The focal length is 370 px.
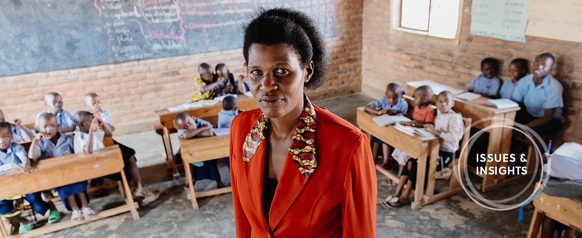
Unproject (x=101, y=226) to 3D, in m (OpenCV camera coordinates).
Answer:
(-1.81, 1.02, 3.50)

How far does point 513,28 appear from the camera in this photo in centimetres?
416

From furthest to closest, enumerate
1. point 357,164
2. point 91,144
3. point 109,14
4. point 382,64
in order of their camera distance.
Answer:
point 382,64
point 109,14
point 91,144
point 357,164

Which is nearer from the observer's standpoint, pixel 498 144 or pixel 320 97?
pixel 498 144

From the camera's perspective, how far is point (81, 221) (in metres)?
3.46

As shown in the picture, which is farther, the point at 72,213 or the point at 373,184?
the point at 72,213

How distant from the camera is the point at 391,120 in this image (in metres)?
3.72

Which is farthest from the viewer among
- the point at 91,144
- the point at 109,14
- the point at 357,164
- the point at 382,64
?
the point at 382,64

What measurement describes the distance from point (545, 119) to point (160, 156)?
14.8ft

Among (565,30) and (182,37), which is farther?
(182,37)

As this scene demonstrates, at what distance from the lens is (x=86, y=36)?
529cm

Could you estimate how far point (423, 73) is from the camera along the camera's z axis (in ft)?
18.7

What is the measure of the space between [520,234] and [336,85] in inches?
174

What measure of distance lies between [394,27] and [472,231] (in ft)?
12.8

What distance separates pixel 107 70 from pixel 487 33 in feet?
17.3

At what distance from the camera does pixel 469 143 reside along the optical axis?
374 centimetres

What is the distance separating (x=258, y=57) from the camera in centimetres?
113

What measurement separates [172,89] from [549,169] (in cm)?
513

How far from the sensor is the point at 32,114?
17.6ft

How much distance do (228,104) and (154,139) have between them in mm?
2182

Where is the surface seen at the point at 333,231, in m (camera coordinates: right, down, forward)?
(0.15, 0.40, 1.31)

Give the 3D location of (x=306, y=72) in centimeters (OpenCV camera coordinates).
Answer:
(5, -15, 122)

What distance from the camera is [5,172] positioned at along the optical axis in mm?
3096
